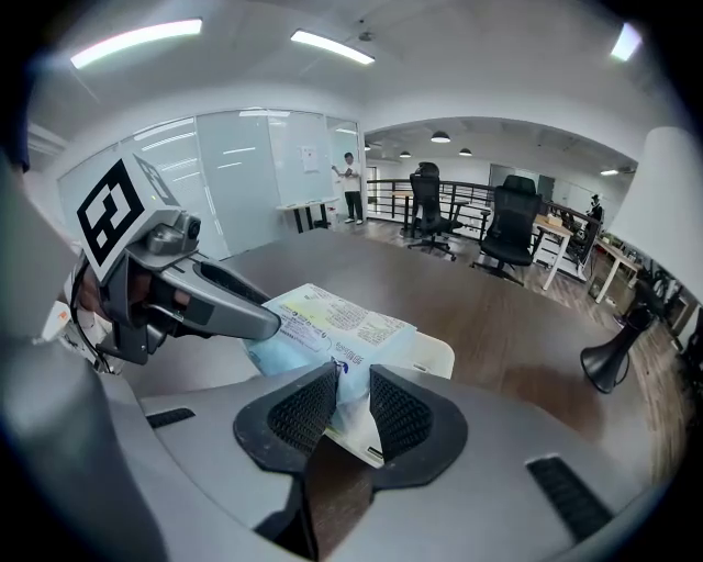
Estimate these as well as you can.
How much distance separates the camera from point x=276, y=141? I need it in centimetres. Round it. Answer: 200
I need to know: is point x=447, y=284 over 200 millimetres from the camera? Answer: Yes.
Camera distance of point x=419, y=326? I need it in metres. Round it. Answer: 0.25
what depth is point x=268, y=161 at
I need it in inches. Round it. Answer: 82
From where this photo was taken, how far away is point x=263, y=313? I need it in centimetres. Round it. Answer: 13
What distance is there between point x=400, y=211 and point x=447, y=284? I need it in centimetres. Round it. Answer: 407
